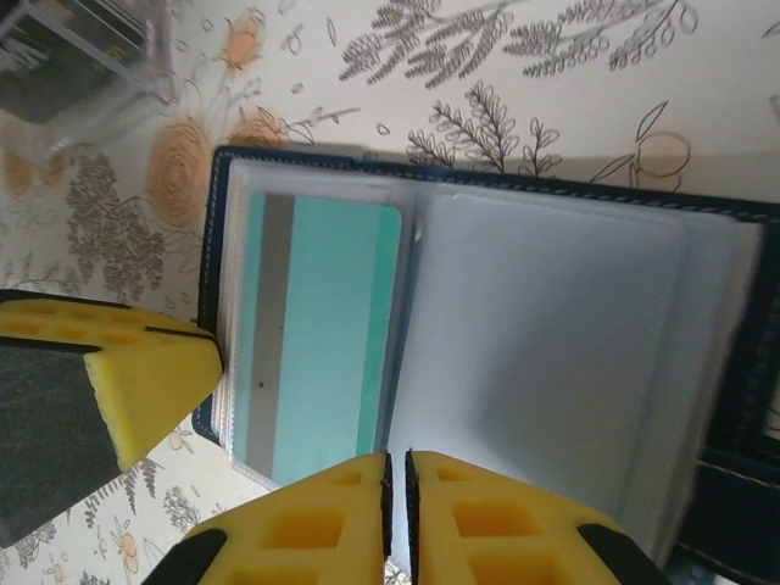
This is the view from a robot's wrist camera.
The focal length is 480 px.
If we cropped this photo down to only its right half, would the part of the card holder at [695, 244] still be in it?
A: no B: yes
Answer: B
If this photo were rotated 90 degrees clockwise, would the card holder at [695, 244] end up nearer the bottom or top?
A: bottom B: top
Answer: A
